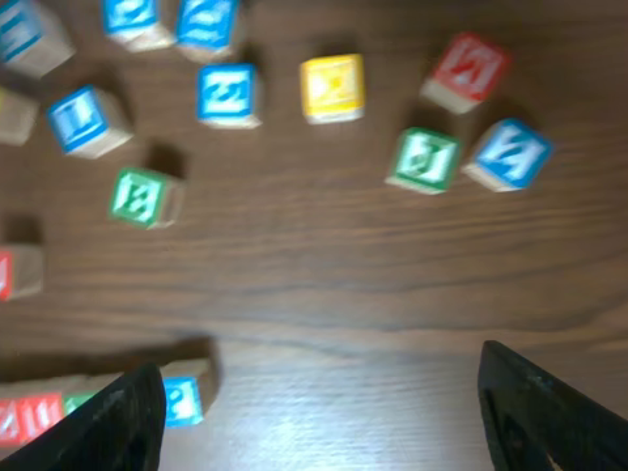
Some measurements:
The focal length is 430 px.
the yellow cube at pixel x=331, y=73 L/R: right
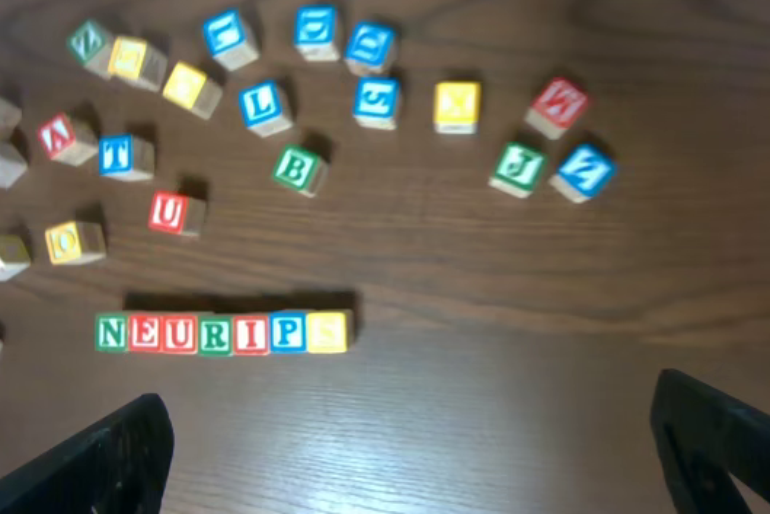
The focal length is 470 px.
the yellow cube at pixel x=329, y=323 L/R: left
